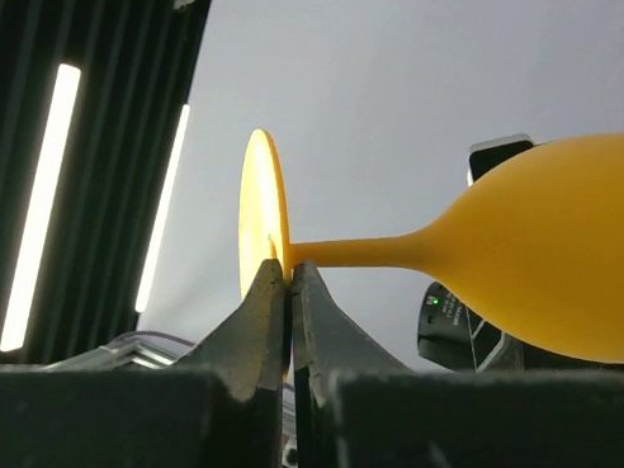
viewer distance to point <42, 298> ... 7.7 feet
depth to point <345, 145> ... 2.8 feet
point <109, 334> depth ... 9.4 feet
